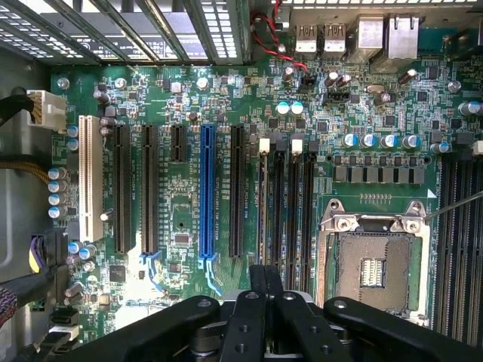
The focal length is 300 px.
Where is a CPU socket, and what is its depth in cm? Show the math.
Pixel: (373, 260)
Edges: (317, 258), (428, 262)
Span in pixels = √((428 - 317)² + (262 - 258)²) = 111 px
Real span ≈ 7.6 cm
Depth = focal length · real span / span in pixels = 300 · 7.6 / 111 = 20.5 cm
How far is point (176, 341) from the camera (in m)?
0.089
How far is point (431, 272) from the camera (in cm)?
20.4
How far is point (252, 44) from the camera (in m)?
0.195
